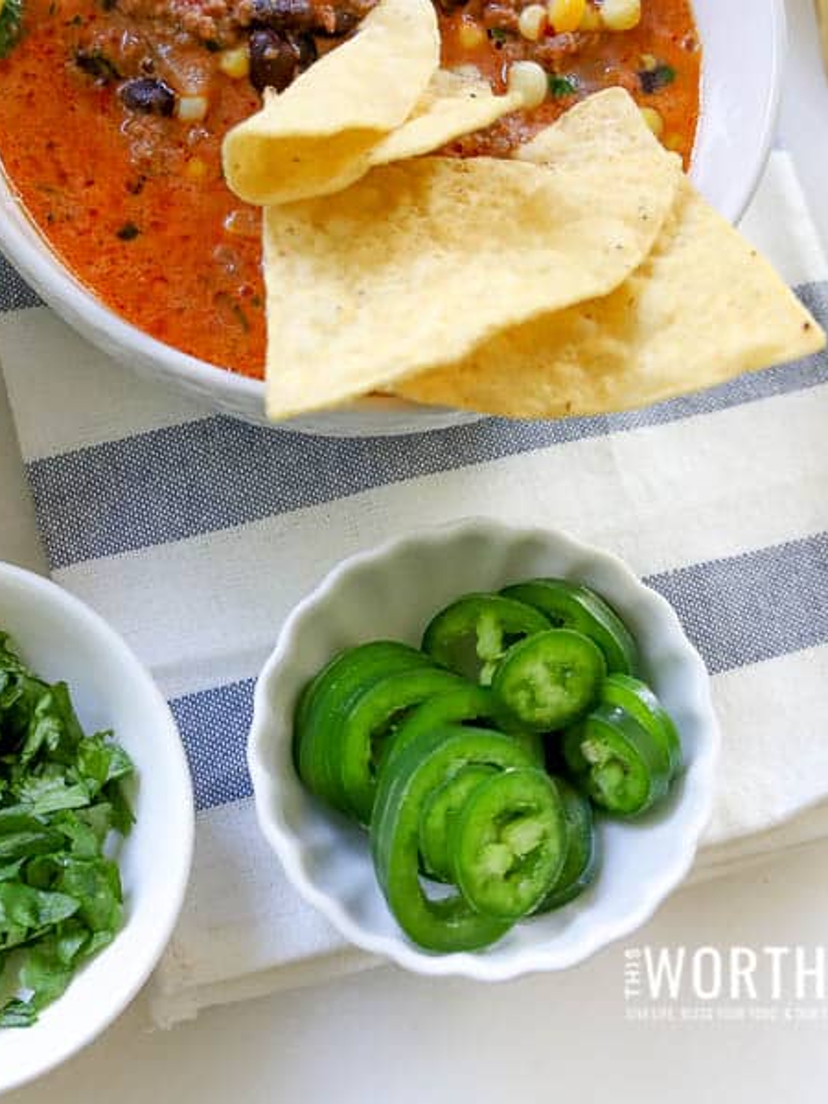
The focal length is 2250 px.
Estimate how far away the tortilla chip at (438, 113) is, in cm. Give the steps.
Endpoints: (369, 162), (513, 96)
True span: about 2.9 cm
Span in pixels = sqrt((513 - 369)^2 + (162 - 96)^2) = 158 px
Distance from the camera = focal length * true span / span in pixels = 2250 * 2.9 / 158 = 41.3 cm
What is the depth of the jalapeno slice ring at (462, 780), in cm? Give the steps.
Endpoints: (523, 736), (422, 872)
True span: about 3.0 cm
Span in pixels = sqrt((523 - 422)^2 + (872 - 736)^2) = 169 px
Distance from the camera = focal length * true span / span in pixels = 2250 * 3.0 / 169 = 39.9 cm
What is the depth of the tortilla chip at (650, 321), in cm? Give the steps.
Endpoints: (423, 405), (715, 209)
True span: about 6.3 cm
Span in pixels = sqrt((715 - 423)^2 + (405 - 209)^2) = 352 px
Distance from the camera = focal length * true span / span in pixels = 2250 * 6.3 / 352 = 40.3 cm
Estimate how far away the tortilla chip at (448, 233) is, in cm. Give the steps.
Endpoints: (266, 321), (684, 172)
True span: about 8.1 cm
Span in pixels = sqrt((684 - 266)^2 + (321 - 172)^2) = 444 px
Distance from the camera = focal length * true span / span in pixels = 2250 * 8.1 / 444 = 41.0 cm
